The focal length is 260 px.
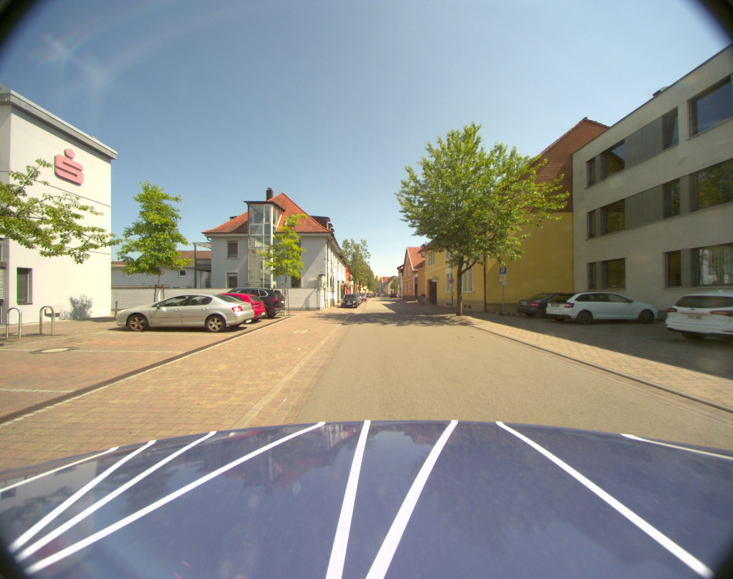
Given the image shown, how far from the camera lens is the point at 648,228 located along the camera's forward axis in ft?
42.2

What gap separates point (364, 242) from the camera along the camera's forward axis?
29.6 meters

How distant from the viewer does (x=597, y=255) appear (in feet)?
51.9

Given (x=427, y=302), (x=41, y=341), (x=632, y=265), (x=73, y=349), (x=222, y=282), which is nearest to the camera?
(x=73, y=349)

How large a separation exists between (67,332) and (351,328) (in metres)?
10.7

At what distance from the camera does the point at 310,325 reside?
42.4 ft

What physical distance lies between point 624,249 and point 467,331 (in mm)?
11014

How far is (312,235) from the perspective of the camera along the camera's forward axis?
24358 millimetres

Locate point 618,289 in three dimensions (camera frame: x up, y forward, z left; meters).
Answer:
(0.16, 14.67, -14.29)

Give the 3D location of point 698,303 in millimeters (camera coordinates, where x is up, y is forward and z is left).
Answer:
(-313, 7119, -9139)

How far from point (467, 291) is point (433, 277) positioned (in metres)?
8.06

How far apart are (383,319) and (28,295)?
16.4 m

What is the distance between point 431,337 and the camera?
30.0 feet

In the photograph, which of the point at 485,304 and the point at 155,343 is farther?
the point at 485,304

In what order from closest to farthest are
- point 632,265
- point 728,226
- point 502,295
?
point 728,226 → point 632,265 → point 502,295

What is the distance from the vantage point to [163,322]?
932 centimetres

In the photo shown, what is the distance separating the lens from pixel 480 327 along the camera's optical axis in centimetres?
1186

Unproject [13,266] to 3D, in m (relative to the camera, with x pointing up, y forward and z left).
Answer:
(1.07, 10.55, 14.52)

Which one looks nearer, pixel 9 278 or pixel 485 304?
pixel 9 278

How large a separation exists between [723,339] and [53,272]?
949 inches

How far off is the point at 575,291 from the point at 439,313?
9045 millimetres

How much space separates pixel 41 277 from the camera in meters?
11.5

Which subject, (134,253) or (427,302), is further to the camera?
(427,302)
